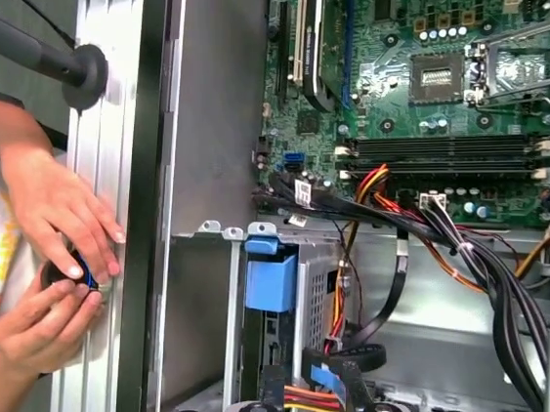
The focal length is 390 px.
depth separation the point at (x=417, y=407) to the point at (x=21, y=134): 0.232 metres
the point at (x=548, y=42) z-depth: 0.278 metres
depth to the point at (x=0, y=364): 0.480 metres
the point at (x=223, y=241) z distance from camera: 0.326 metres
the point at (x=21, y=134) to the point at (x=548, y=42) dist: 0.593 metres
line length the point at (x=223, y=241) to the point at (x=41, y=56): 0.318 metres
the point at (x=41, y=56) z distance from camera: 0.445 metres
